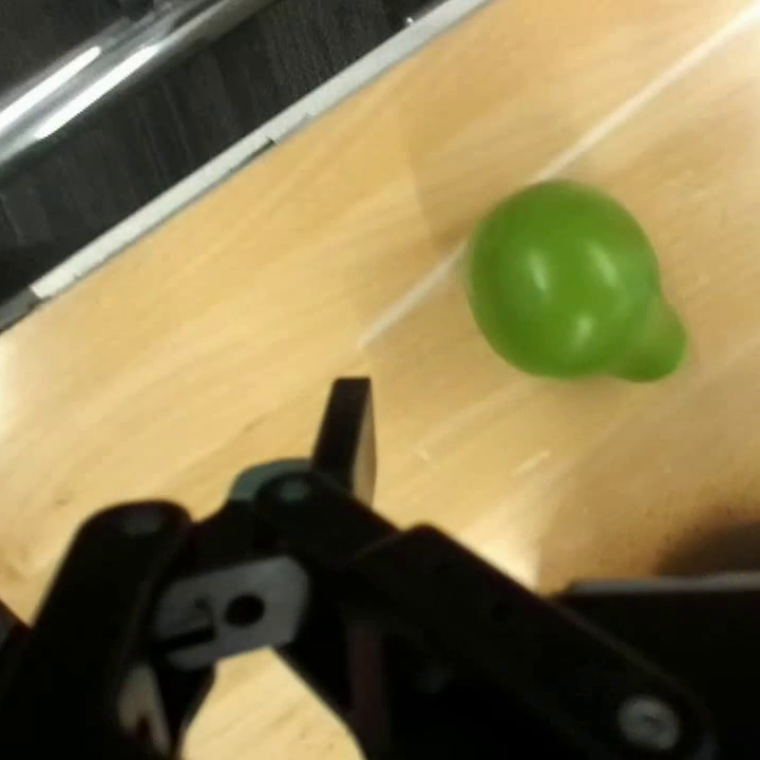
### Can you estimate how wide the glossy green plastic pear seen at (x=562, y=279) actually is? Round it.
~0.06 meters

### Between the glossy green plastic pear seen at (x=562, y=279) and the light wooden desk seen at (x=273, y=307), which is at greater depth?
The light wooden desk

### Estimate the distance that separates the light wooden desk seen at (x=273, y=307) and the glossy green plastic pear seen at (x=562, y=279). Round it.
~0.12 meters

